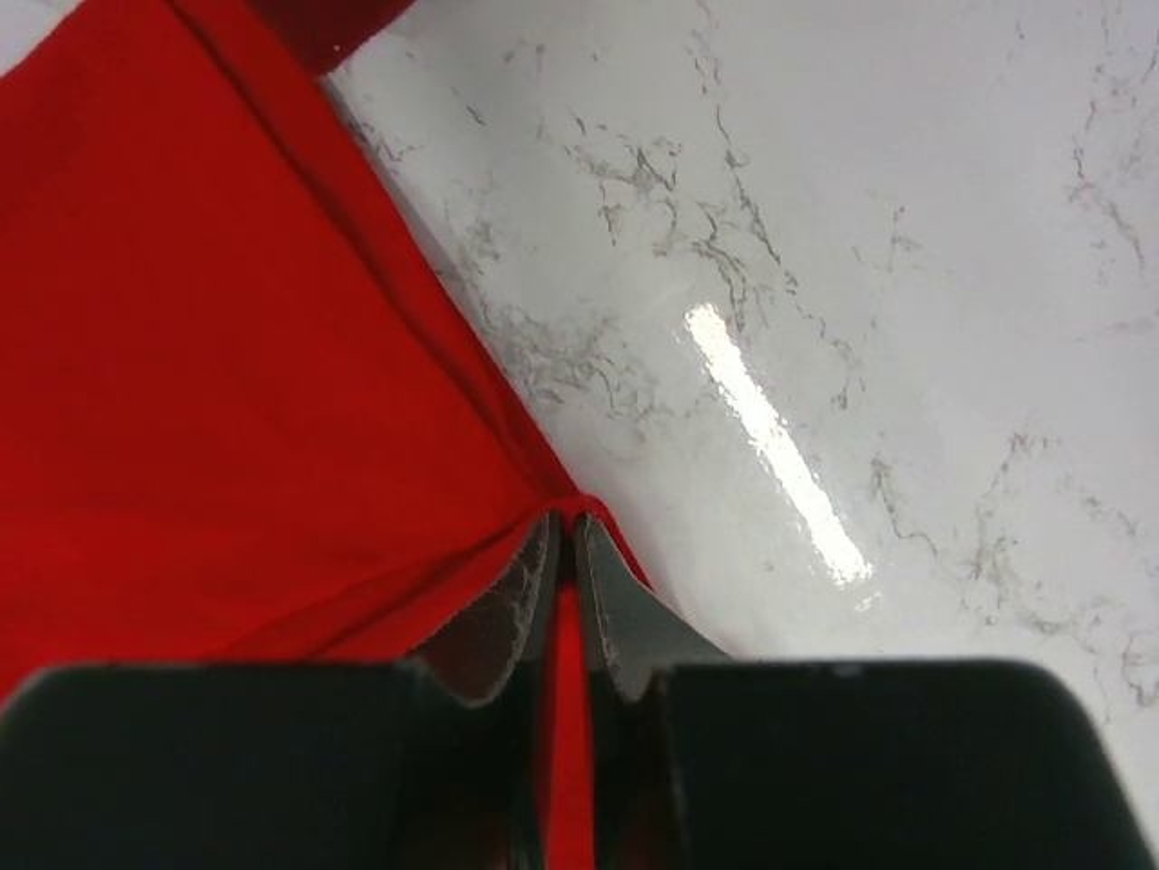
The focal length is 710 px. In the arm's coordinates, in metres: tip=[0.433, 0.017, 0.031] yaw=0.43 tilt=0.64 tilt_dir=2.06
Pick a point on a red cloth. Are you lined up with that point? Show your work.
Red cloth: at (272, 457)
Going straight down, the gripper lands at: (567, 530)
Error right in the picture ~ -0.067 m
Error up in the picture ~ 0.014 m
Picture right, in the arm's axes = (cos(yaw), sin(yaw)) = (cos(0.43), sin(0.43)) = (0.909, 0.417)
Picture up, in the arm's axes = (-sin(yaw), cos(yaw)) = (-0.417, 0.909)
Move = error right * picture right + error up * picture up = -0.067 * (0.909, 0.417) + 0.014 * (-0.417, 0.909) = (-0.067, -0.015) m
Target = tip + move = (0.433, 0.017) + (-0.067, -0.015) = (0.366, 0.002) m
Length of the move = sqrt((-0.067)**2 + (-0.015)**2) = 0.069 m
Lined up (within 0.02 m)? 0.069 >= 0.02, so no
